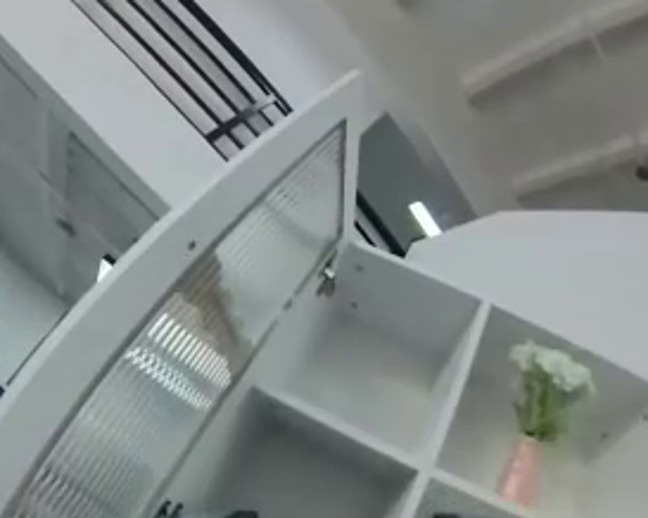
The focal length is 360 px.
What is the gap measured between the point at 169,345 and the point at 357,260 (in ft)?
1.36

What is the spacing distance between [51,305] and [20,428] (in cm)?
709.3

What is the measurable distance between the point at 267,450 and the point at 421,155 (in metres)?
3.79

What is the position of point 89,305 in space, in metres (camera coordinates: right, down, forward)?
(-0.150, 0.024, 0.207)

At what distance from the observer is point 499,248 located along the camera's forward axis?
206.0 centimetres

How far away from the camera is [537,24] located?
346.1cm

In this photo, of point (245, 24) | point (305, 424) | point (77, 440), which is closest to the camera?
point (77, 440)

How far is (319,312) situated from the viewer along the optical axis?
2.247 ft

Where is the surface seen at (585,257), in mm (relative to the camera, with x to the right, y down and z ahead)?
(1226, -51, 1473)

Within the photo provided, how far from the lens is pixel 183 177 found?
6.219ft

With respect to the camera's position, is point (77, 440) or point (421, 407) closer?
point (77, 440)

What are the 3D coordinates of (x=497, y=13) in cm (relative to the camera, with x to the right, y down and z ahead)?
(189.2, -289.4, 360.5)

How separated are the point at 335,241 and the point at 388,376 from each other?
31.8 centimetres

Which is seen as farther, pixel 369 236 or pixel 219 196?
pixel 369 236

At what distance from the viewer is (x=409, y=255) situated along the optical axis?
2.89 m

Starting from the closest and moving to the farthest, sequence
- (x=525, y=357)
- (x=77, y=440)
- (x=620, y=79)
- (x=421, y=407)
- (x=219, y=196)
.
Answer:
(x=77, y=440)
(x=219, y=196)
(x=525, y=357)
(x=421, y=407)
(x=620, y=79)

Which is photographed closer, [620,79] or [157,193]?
[157,193]

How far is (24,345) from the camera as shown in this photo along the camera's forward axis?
16.775 feet

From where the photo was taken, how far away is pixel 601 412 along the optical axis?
0.57 m

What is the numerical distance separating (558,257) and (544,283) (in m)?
0.20

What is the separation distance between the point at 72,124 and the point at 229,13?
169.2 cm

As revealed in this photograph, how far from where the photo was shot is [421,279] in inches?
24.14

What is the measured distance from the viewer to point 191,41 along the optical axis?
237.2 centimetres
